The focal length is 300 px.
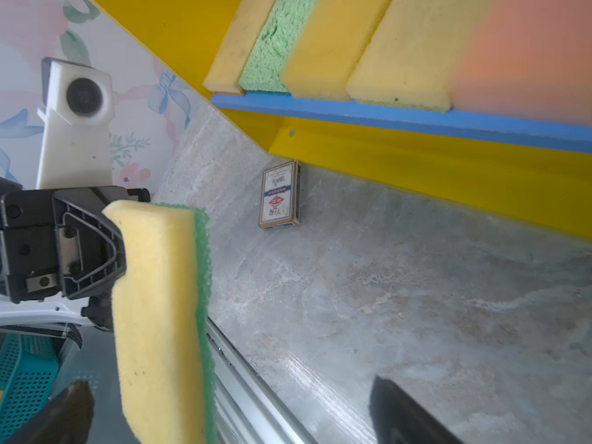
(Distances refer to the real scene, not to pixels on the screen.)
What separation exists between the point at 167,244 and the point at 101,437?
63.1cm

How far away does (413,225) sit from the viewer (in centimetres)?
34.6

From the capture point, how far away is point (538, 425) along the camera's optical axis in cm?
25.8

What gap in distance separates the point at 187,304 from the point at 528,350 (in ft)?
0.929

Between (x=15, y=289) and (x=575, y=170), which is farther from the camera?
(x=575, y=170)

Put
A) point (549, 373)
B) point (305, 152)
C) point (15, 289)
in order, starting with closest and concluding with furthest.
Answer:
point (15, 289) → point (549, 373) → point (305, 152)

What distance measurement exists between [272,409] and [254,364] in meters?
0.052

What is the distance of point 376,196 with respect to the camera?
37.7cm

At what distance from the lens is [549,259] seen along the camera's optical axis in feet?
0.945

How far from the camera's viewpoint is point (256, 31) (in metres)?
0.326

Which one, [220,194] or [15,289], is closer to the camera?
[15,289]

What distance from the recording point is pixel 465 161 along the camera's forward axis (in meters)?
0.331

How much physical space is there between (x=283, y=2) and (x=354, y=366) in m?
0.364

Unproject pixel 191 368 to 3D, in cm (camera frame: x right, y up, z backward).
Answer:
(-4.0, -5.2, -10.5)

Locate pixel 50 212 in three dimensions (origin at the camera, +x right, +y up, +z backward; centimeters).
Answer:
(-15.2, 0.6, -15.6)

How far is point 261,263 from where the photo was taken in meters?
0.430

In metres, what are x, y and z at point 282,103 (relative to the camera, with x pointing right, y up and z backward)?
(-0.017, 0.110, -0.300)

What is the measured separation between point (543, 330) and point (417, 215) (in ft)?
0.420

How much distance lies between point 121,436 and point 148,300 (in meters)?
0.543

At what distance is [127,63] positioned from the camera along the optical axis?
57.4 cm

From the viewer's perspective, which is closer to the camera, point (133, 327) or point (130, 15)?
point (133, 327)

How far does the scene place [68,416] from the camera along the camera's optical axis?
0.068 metres

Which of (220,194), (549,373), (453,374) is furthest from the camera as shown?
(220,194)
